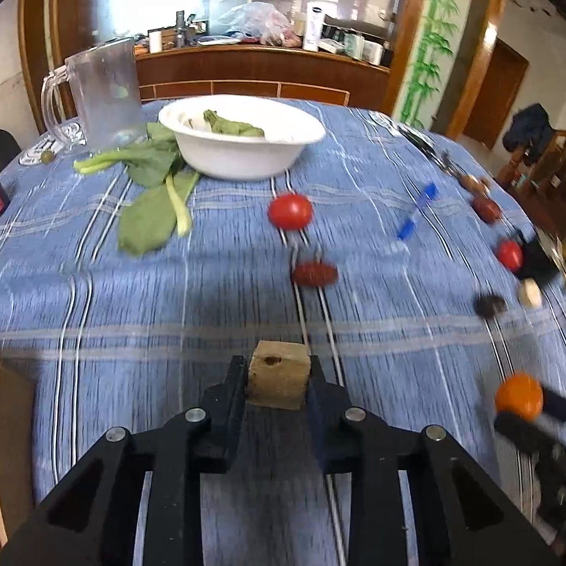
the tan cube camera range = 4.1 inches.
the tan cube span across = 1.0 inches.
